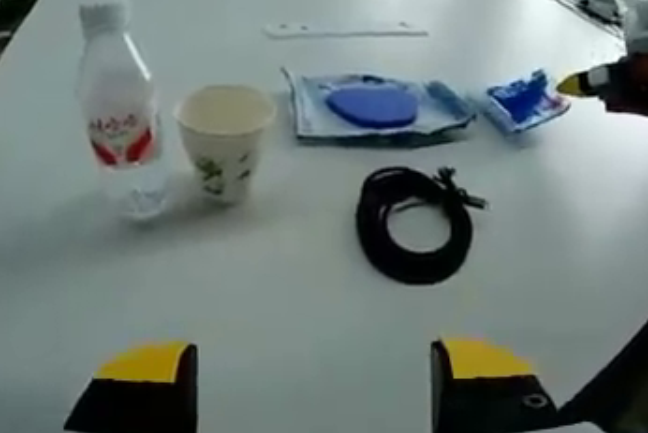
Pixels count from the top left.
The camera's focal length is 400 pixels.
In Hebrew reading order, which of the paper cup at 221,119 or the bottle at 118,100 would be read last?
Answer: The bottle.
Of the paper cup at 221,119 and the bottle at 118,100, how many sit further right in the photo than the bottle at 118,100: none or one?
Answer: One.
